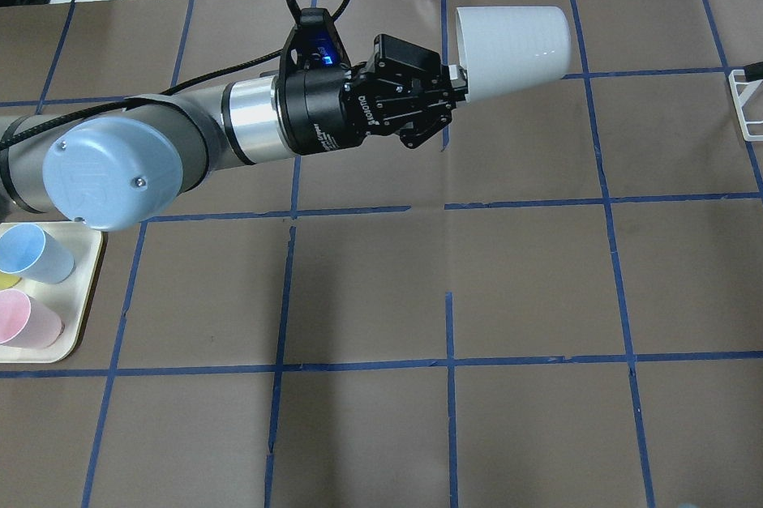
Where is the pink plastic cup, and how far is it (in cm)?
(6, 317), 80.5 cm
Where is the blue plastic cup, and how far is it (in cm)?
(27, 250), 85.0 cm
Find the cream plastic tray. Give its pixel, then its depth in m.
(70, 298), 0.852 m
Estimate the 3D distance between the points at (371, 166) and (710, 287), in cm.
53.9
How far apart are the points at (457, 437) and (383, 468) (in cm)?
10.4
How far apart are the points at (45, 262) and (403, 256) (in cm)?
51.3
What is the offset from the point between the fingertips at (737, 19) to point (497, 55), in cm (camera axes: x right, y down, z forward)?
-19.1, 3.2, -1.5
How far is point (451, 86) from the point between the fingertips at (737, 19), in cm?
23.2
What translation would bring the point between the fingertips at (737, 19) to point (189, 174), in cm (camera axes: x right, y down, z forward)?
-43.1, 12.3, -0.4
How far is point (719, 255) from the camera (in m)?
0.830
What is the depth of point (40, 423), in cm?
77.7
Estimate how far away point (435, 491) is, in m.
0.717
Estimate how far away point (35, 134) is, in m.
0.402
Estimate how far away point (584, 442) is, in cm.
73.7
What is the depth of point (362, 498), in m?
0.720
